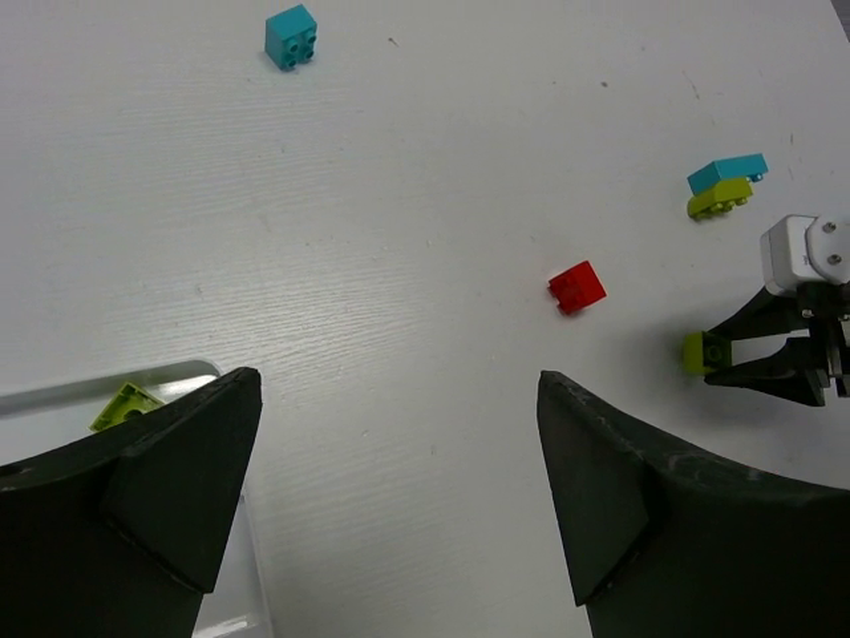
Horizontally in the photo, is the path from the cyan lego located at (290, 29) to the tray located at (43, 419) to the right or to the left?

left

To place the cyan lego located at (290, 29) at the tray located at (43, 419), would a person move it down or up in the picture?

down

